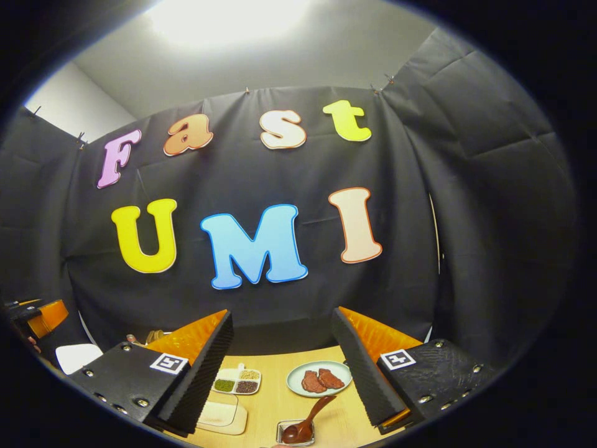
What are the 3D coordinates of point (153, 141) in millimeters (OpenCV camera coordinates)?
(-642, -434, 654)

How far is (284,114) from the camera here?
78.8 centimetres

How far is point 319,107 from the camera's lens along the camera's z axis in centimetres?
81.9

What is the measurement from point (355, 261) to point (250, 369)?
0.581 m

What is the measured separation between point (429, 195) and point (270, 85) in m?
1.034

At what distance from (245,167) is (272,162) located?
107 millimetres

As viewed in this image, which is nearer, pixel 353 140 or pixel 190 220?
pixel 190 220

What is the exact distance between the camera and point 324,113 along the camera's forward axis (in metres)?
0.813

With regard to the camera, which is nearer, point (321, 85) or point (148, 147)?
point (148, 147)

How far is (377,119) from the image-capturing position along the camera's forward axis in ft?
2.768

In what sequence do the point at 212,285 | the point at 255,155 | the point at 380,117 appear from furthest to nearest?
the point at 380,117 → the point at 255,155 → the point at 212,285

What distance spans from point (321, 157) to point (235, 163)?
13.32 inches

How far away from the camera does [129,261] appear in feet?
1.864

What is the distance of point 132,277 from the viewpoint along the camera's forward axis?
0.572 meters

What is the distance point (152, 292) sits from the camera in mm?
578

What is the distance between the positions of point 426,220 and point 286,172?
24.65 inches

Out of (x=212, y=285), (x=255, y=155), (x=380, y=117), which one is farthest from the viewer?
(x=380, y=117)

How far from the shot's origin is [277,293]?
0.651 m

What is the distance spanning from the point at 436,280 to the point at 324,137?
0.846 meters

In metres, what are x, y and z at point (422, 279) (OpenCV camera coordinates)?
(0.521, 0.254, 0.686)

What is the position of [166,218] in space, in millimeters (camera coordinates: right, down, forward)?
(-484, -28, 621)

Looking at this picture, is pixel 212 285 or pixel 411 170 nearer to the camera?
pixel 212 285

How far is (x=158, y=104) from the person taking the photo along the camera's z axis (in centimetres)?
76.7
